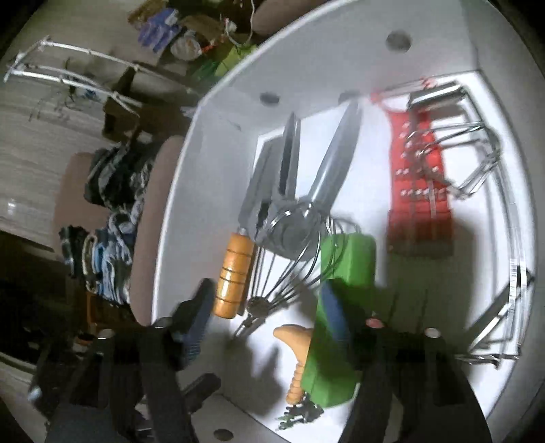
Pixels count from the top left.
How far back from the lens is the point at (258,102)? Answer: approximately 8.0 in
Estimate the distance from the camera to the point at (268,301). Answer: approximately 7.4 in
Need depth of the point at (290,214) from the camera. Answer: approximately 6.2 in
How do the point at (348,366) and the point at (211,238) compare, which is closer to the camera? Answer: the point at (348,366)
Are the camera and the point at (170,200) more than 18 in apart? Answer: no
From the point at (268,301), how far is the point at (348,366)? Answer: approximately 3.9 in
